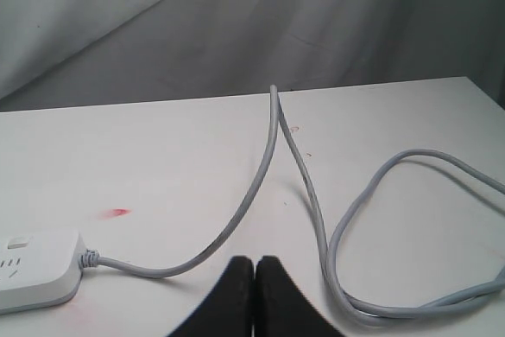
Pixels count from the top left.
1. Suppose another picture is butted against this photo's right edge. Is the switch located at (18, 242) nearer that shared border than the opposite edge?
No.
2. Taking the gripper as zero, is the switch's sideways error toward the camera's right or left?
Left.
3. Taking x to grow rightward, would the offset dx = x_object - x_centre for the power strip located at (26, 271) be negative or positive?
Negative.
